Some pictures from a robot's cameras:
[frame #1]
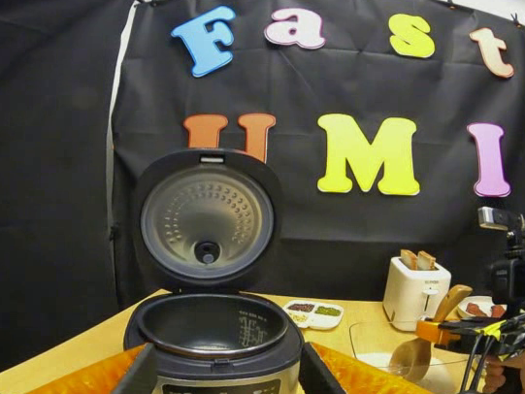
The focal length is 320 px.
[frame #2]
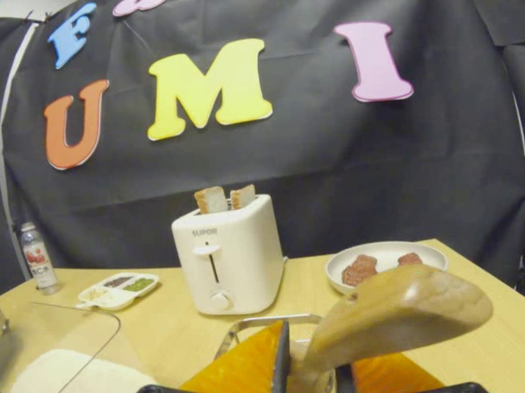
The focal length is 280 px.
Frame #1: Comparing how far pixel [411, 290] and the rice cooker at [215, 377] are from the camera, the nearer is the rice cooker at [215, 377].
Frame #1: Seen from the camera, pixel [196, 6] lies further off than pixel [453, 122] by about 5.5 in.
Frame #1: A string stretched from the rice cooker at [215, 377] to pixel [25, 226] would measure 32.7 in.
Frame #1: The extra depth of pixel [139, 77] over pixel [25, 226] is 11.6 in.
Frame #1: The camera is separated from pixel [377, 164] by 36.7 in.
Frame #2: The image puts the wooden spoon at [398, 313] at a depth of 2.3 in.
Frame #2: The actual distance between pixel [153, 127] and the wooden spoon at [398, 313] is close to 31.6 in.
